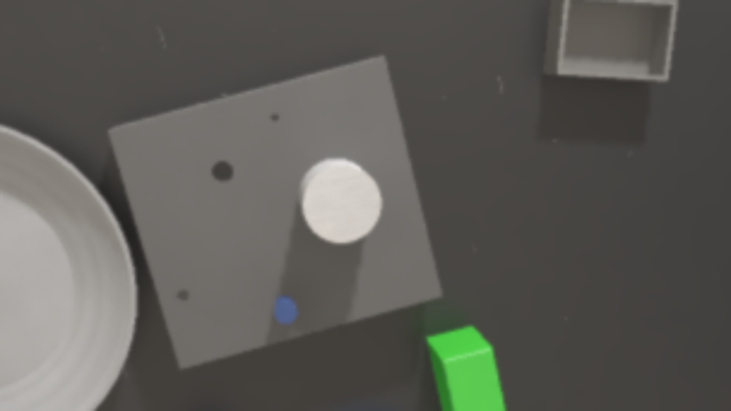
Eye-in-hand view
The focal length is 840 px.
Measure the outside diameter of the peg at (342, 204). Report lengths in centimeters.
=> Roughly 4.2 centimetres.
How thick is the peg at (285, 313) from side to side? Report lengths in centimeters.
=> Roughly 1.3 centimetres.
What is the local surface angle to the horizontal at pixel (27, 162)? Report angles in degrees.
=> Roughly 29°.
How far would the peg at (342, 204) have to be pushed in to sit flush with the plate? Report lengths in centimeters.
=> Roughly 3.1 centimetres.
